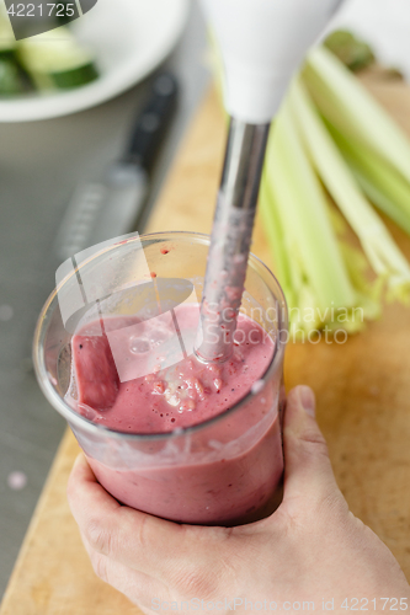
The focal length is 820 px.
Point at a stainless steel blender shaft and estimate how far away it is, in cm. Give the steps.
Location: (230, 239)
Opposite edges: (211, 359), (250, 126)
Size in pixels = √((250 − 211)² + (359 − 126)²) = 236 px
Physical size ≈ 8.9 cm
Depth = focal length × physical size ÷ size in pixels = 820 × 8.9 ÷ 236 = 30.9 cm
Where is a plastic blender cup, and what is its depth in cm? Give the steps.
Location: (176, 456)
Opposite edges: (100, 245), (235, 523)
Size in pixels = √((235 − 100)² + (523 − 245)²) = 309 px
Physical size ≈ 13.6 cm
Depth = focal length × physical size ÷ size in pixels = 820 × 13.6 ÷ 309 = 36.1 cm
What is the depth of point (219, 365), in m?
0.366
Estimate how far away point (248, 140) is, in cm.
27.3
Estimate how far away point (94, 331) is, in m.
0.382
